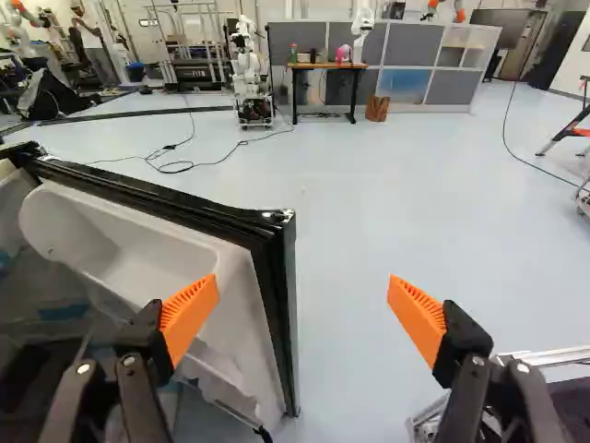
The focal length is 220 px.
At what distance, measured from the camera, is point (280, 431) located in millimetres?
674

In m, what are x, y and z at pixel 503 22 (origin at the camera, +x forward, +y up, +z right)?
(5.673, 5.723, 5.464)

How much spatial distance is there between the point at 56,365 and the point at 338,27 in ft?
13.589

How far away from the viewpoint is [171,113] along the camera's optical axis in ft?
12.555

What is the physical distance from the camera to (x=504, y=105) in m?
4.350

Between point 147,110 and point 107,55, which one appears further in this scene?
point 107,55

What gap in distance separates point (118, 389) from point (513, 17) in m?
9.899

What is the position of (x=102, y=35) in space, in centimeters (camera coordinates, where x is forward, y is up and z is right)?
(506.6, 476.7, -491.4)

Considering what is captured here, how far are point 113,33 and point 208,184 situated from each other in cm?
695.6

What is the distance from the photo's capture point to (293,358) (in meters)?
0.416

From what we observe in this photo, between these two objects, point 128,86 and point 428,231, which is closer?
point 428,231

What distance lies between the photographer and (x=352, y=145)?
265.7cm

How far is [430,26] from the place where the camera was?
3.020 meters

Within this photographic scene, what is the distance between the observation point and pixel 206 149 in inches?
100.25

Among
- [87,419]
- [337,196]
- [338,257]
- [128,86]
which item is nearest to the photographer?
[87,419]

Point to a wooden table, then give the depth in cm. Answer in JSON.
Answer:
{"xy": [326, 66], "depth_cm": 295.4}

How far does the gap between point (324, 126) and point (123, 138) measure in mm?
2734

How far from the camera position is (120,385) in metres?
0.090
